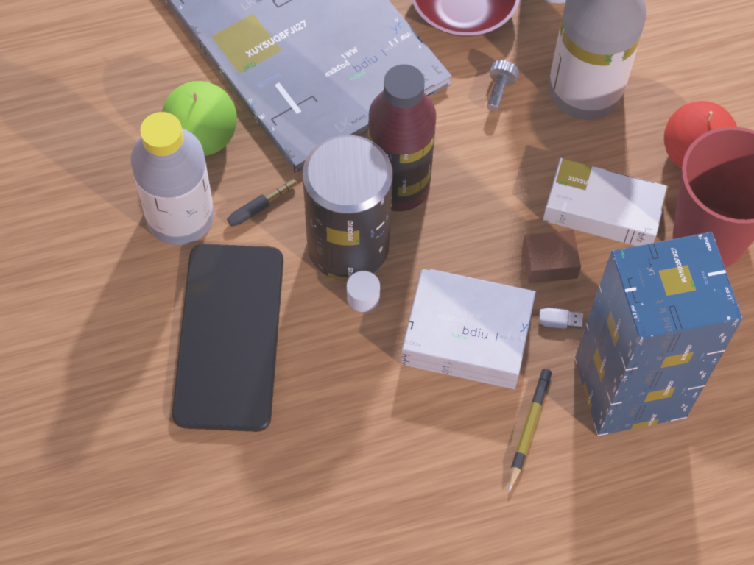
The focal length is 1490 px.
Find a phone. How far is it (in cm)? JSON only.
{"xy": [229, 338], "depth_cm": 115.3}
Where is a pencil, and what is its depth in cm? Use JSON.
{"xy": [529, 425], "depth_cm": 112.5}
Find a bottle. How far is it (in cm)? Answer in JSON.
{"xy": [405, 134], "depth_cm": 111.2}
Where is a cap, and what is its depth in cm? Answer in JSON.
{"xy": [363, 291], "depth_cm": 115.8}
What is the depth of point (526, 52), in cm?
128.3
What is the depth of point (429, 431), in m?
1.13
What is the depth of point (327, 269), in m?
1.17
